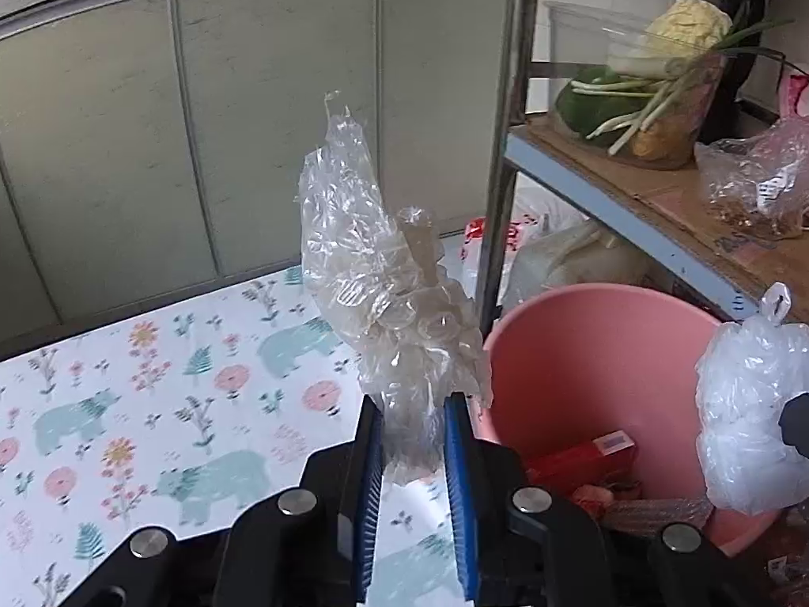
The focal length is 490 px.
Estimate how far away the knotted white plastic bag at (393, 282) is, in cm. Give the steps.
Actual size: about 3.6 cm
Endpoints: (322, 314), (439, 263)
Size in the image = sqrt((439 - 322)^2 + (314 - 263)^2) = 128 px
Depth = focal length * actual size / size in the image = 490 * 3.6 / 128 = 13.8 cm
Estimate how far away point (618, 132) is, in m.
0.470
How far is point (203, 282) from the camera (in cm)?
102.7
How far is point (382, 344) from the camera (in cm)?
12.5
